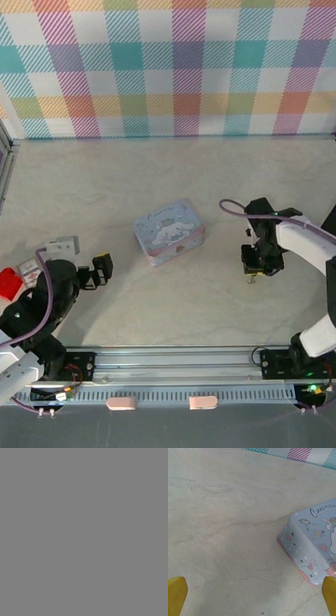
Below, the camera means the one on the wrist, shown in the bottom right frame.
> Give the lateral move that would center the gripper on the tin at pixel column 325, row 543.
0.121 meters right.
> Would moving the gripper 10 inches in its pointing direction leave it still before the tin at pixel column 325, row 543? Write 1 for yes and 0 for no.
0
